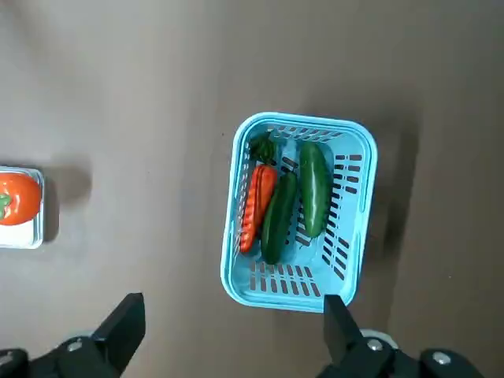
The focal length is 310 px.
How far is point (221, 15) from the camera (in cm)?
53.8
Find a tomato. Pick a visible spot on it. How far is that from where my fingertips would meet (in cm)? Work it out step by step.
Where the fingertips would meet: pixel (236, 297), depth ≈ 15.6 cm
Tomato: pixel (18, 199), depth ≈ 47.6 cm
Ahead = object depth − fingertip depth = 47.6 − 15.6 = 32.0 cm
Right of the fingertips ≈ -36.1 cm
Down from the fingertips ≈ -4.0 cm
Straight-line distance = √(ahead² + right² + down²) = √(32.0² + (-36.1)² + (-4.0)²) = 48.4 cm
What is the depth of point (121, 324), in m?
0.114
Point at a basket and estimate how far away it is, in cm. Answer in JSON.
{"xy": [299, 209], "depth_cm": 57.8}
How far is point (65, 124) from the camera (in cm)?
55.5
